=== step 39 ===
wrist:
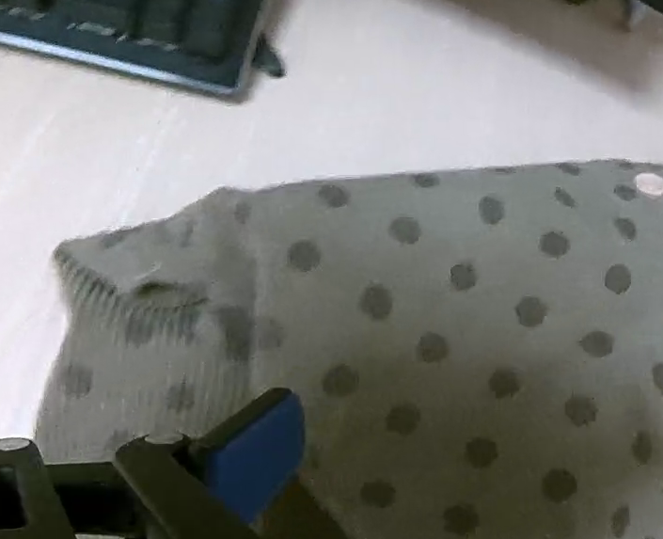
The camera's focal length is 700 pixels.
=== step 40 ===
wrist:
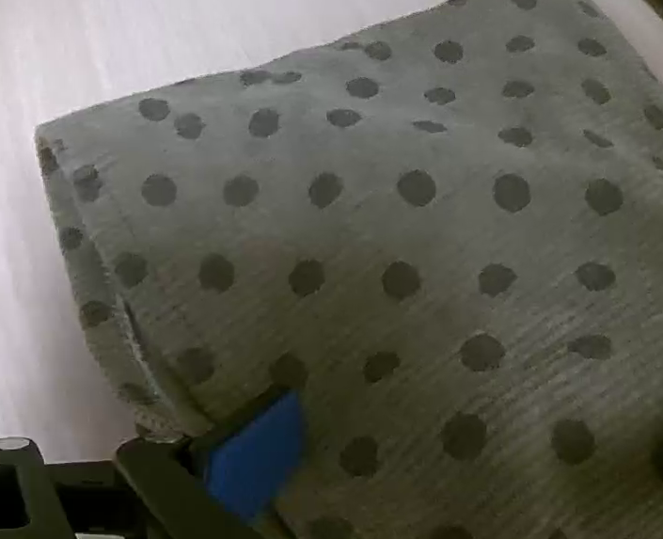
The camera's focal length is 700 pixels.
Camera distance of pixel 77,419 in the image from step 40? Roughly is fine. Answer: Roughly 8in from the viewpoint.
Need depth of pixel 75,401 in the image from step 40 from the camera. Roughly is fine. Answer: 8in or so.
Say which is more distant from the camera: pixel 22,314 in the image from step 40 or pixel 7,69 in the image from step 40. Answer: The farther one is pixel 7,69 in the image from step 40.
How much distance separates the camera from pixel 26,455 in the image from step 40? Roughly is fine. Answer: Roughly 4in.
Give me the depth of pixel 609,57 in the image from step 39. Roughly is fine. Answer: Roughly 15in.
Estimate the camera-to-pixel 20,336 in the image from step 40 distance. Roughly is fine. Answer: About 8in.
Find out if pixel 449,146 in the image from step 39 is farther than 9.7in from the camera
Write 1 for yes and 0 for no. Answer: 1
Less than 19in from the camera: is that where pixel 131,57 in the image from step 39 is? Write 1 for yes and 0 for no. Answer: 1
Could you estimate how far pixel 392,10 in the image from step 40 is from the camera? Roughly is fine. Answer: Roughly 13in from the viewpoint.
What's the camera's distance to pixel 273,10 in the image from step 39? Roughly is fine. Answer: Roughly 13in.
